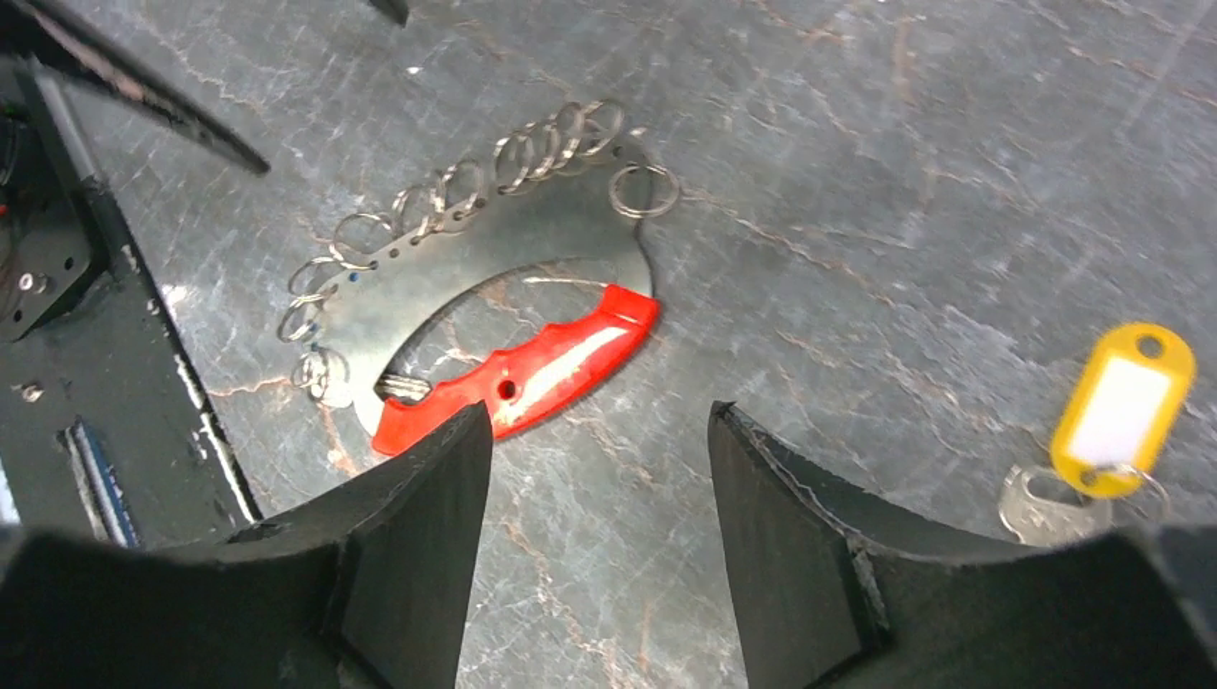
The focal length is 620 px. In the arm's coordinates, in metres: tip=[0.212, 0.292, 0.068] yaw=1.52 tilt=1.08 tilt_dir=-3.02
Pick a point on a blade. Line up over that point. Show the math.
Blade: at (56, 39)
Spot straight below the gripper: (654, 426)
Offset right in the picture ≈ -0.093 m
Offset up in the picture ≈ 0.073 m
Picture right, in the arm's axes = (cos(yaw), sin(yaw)) = (cos(1.52), sin(1.52)) = (0.051, 0.999)
Picture up, in the arm's axes = (-sin(yaw), cos(yaw)) = (-0.999, 0.051)
Move = offset right × picture right + offset up × picture up = -0.093 × (0.051, 0.999) + 0.073 × (-0.999, 0.051) = (-0.078, -0.089) m
Goal = tip + move = (0.212, 0.292) + (-0.078, -0.089) = (0.134, 0.203) m
Length of the move = √((-0.078)² + (-0.089)²) = 0.118 m
Lined up to begin with (within 0.02 m)? 0.118 ≥ 0.02, so no
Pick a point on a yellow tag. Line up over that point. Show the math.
Yellow tag: at (1138, 373)
Spot straight below the gripper: (654, 426)
Offset right in the picture ≈ 0.132 m
Offset up in the picture ≈ 0.012 m
Picture right, in the arm's axes = (cos(yaw), sin(yaw)) = (cos(1.52), sin(1.52)) = (0.051, 0.999)
Picture up, in the arm's axes = (-sin(yaw), cos(yaw)) = (-0.999, 0.051)
Move = offset right × picture right + offset up × picture up = 0.132 × (0.051, 0.999) + 0.012 × (-0.999, 0.051) = (-0.005, 0.132) m
Goal = tip + move = (0.212, 0.292) + (-0.005, 0.132) = (0.207, 0.424) m
Length of the move = √((-0.005)² + 0.132²) = 0.132 m
Lined up to begin with (within 0.02 m)? 0.132 ≥ 0.02, so no
